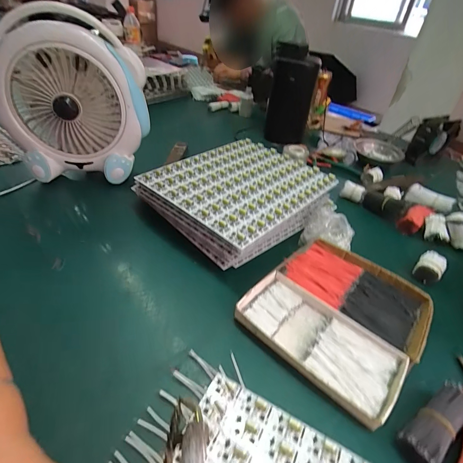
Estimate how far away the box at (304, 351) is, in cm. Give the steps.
Endpoints: (247, 291), (394, 407)
Real size ~ 24.3 cm
Size in pixels = sqrt((394 - 247)**2 + (407 - 291)**2) = 187 px
Focal length ~ 300 px
Depth = focal length * real size / size in pixels = 300 * 24.3 / 187 = 39.0 cm
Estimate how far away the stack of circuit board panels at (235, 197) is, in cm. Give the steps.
Endpoints: (132, 189), (337, 180)
Real size ~ 37.7 cm
Size in pixels = sqrt((337 - 132)**2 + (189 - 180)**2) = 205 px
Depth = focal length * real size / size in pixels = 300 * 37.7 / 205 = 55.2 cm
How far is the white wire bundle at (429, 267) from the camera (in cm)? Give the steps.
Endpoints: (438, 253), (421, 283)
Real size ~ 5.4 cm
Size in pixels = sqrt((438 - 421)**2 + (283 - 253)**2) = 34 px
Depth = focal length * real size / size in pixels = 300 * 5.4 / 34 = 47.6 cm
